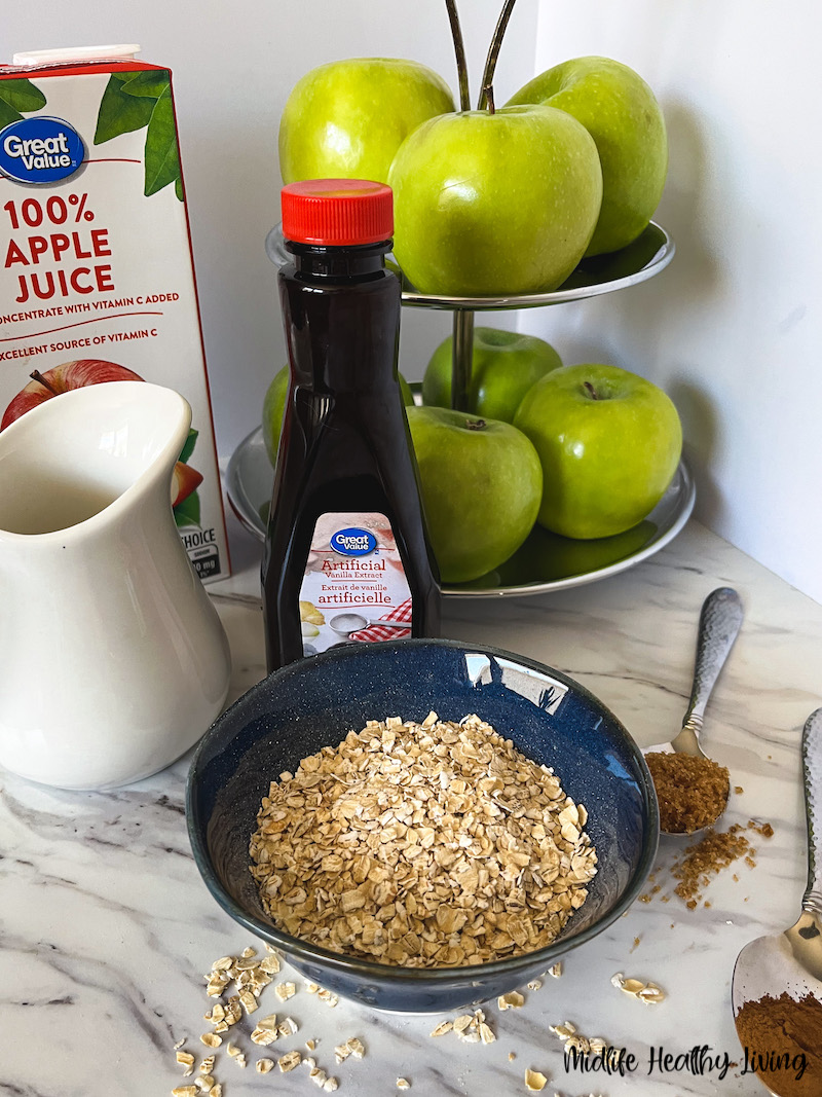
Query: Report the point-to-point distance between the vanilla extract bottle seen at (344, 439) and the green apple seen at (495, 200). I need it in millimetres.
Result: ~108 millimeters
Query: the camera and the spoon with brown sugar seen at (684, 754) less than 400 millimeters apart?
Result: No
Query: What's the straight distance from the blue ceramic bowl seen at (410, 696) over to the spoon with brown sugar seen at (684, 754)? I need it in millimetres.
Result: ~106 millimeters
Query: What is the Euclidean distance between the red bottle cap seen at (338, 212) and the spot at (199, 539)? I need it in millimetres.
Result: ~210 millimeters
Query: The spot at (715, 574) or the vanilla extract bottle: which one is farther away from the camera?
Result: The spot at (715, 574)
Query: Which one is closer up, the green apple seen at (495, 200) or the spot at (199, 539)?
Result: The green apple seen at (495, 200)
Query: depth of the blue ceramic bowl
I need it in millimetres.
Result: ~507 millimeters
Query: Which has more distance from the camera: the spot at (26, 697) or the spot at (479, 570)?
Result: The spot at (479, 570)
